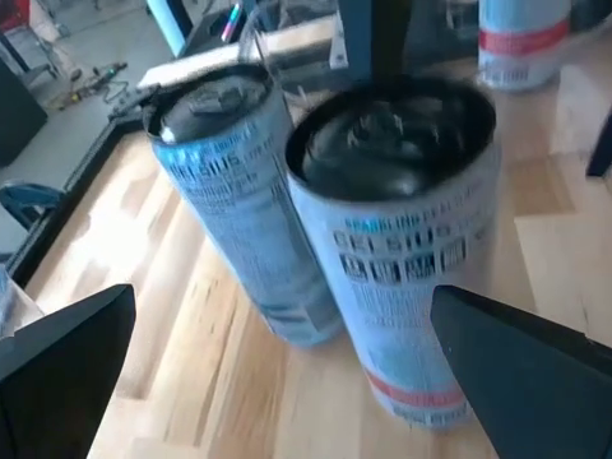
### How far laterally do the gripper fingers have to travel to be aligned with the soda can at pixel 524,24?
179mm to the right

### Operator here: in the gripper camera, should I jog up or down to aim at the soda can at pixel 524,24?
up

### Report the distance the soda can at pixel 524,24 lies ahead of the fingertips along the gripper's heading.
221mm

